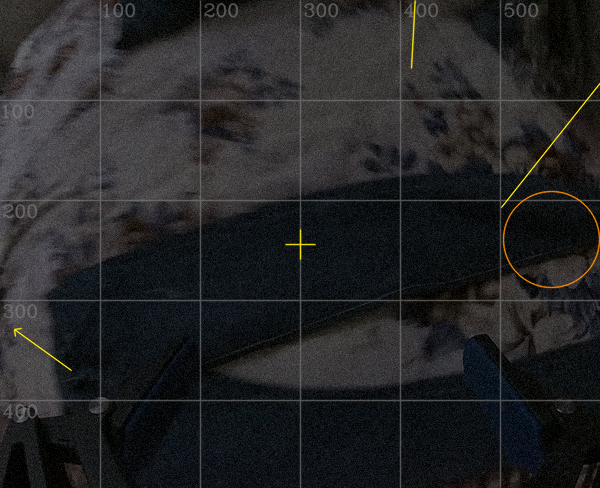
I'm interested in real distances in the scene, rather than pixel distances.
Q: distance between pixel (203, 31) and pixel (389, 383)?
I'd say 0.693 m.

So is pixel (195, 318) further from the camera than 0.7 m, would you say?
Nope.

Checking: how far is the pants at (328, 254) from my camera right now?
0.369 m or so.

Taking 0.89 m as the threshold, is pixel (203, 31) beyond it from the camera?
Nope.

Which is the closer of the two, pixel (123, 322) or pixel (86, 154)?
Pixel (123, 322) sits closer.

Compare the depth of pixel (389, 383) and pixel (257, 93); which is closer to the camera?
Pixel (389, 383).

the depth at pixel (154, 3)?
0.525 m from the camera.

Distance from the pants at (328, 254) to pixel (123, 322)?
I'd say 0.309 m.

